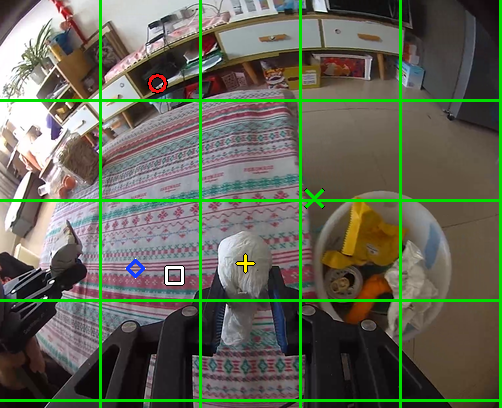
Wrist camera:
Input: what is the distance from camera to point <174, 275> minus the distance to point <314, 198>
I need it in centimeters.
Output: -36.5
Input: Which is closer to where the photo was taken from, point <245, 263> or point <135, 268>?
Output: point <245, 263>
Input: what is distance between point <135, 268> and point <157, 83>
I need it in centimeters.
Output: 110.5
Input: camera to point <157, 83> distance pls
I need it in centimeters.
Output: 92.3
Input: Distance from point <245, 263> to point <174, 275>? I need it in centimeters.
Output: 16.2
